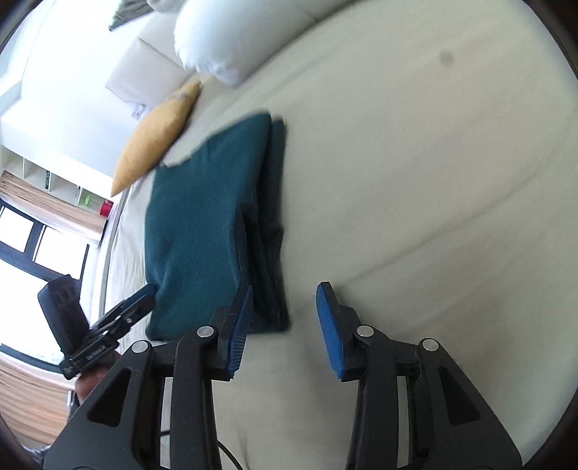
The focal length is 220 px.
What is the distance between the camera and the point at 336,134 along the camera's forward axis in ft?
0.552

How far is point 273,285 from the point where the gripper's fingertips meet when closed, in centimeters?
2.2

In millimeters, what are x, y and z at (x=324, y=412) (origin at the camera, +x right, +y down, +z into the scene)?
(23, 104, 98)

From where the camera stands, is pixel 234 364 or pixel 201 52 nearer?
pixel 234 364

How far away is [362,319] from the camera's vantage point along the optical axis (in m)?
0.110

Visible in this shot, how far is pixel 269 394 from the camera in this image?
0.123 metres

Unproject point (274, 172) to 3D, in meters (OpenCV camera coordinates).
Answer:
(-0.009, -0.056, 0.194)

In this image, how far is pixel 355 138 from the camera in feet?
0.508

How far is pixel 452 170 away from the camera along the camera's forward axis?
0.101 m

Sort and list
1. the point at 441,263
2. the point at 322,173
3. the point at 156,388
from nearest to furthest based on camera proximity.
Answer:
the point at 156,388
the point at 441,263
the point at 322,173

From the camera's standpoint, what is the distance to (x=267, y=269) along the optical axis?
0.509ft

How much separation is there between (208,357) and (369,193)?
126 millimetres

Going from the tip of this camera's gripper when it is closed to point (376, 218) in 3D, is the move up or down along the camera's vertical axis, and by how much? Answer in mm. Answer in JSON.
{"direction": "up", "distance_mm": 46}

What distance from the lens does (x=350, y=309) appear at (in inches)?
3.70

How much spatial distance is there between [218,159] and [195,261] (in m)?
0.112

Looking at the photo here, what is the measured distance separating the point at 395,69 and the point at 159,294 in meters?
0.346

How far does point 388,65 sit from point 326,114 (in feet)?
0.290

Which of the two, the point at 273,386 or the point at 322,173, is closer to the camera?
the point at 273,386

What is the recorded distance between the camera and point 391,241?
0.116m

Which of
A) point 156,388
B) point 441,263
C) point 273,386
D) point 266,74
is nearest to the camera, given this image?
point 156,388

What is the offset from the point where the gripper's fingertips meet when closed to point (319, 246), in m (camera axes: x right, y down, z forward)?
(0.022, -0.029, 0.014)

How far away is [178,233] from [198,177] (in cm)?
6.9

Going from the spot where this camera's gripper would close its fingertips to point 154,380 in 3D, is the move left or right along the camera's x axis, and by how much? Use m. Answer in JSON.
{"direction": "left", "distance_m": 0.047}

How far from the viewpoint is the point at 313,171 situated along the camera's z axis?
0.557 ft

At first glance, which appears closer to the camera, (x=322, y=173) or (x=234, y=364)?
(x=234, y=364)

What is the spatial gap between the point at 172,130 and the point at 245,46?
0.328 metres

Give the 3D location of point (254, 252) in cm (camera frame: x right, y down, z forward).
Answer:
(-2.2, 1.3, 16.1)
